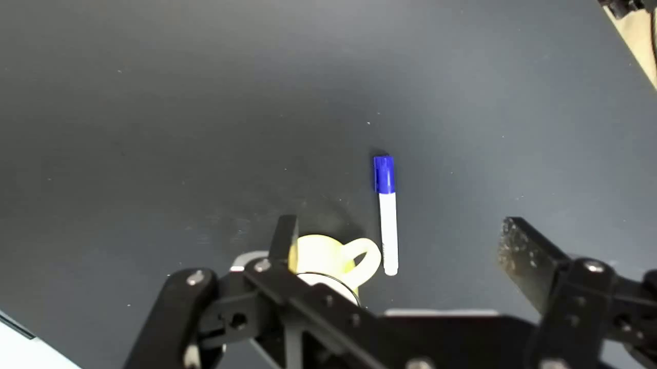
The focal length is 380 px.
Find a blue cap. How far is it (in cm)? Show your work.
Location: (384, 162)
Edges: (383, 156), (385, 193)
Span in pixels = √((385 - 383)² + (193 - 156)²) = 37 px
Physical span ≈ 3.8 cm
Depth = focal length · physical span / span in pixels = 380 · 3.8 / 37 = 39.0 cm
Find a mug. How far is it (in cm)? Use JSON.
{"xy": [320, 259], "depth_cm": 37.9}
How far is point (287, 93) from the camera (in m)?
0.360
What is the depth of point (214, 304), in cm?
10.6
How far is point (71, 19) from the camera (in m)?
0.346
